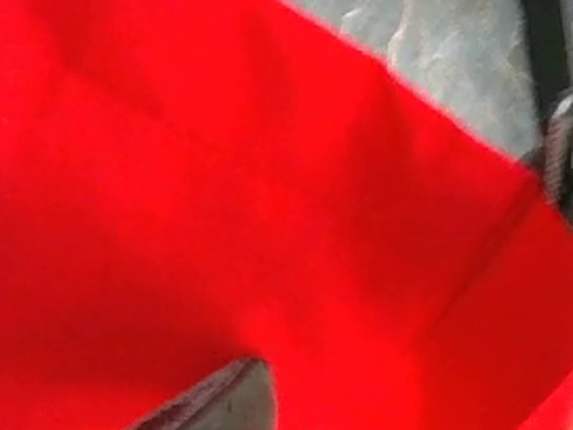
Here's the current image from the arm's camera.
What distance separates the point at (422, 68) from the camera? (Unit: millimetres) 288 mm
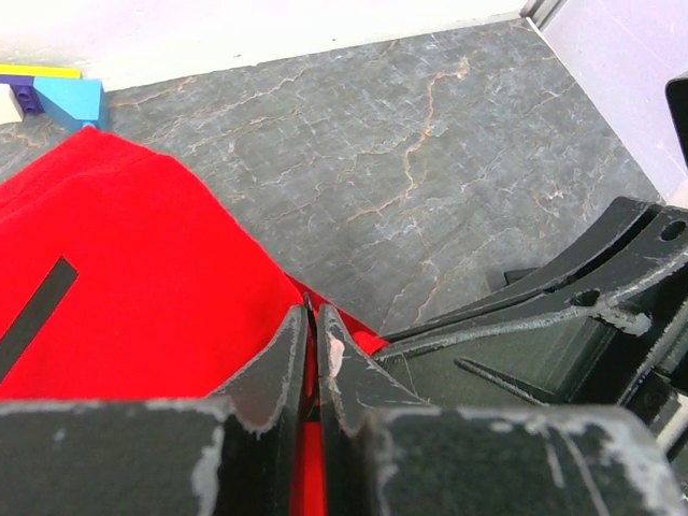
What distance separates the point at (310, 280) from the camera? (Unit: millimetres) 369 mm
